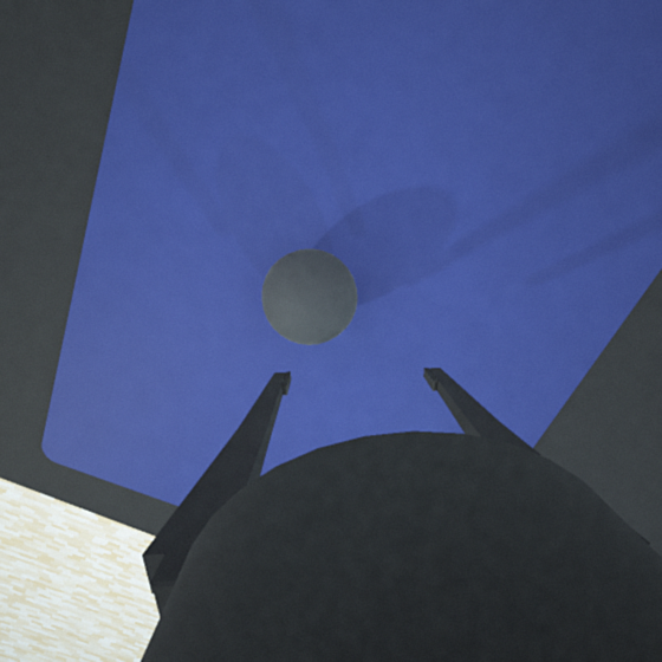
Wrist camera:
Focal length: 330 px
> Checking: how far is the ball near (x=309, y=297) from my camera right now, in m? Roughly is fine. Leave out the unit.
0.14
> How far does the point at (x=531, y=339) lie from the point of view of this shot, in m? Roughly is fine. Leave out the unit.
0.19
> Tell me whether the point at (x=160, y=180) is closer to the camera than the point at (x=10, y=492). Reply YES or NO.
YES
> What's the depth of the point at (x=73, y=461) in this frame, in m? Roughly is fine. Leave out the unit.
0.22
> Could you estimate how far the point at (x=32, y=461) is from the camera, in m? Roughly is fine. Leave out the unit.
0.22
